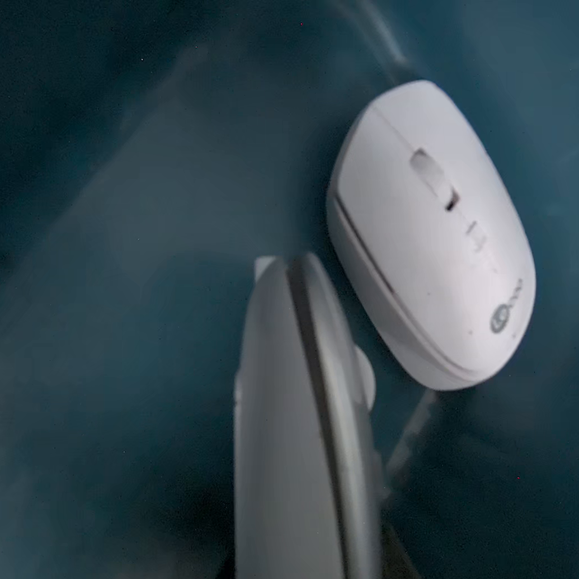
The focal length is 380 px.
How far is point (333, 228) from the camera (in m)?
0.10
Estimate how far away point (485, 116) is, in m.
0.11
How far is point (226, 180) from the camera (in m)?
0.09
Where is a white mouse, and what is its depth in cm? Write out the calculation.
Location: (428, 236)
Edges: (365, 109), (496, 372)
Span in the image = √((496 − 365)² + (372 − 109)²) = 294 px
Actual span ≈ 8.1 cm
Depth = focal length × actual span ÷ span in the image = 380 × 8.1 ÷ 294 = 10.5 cm
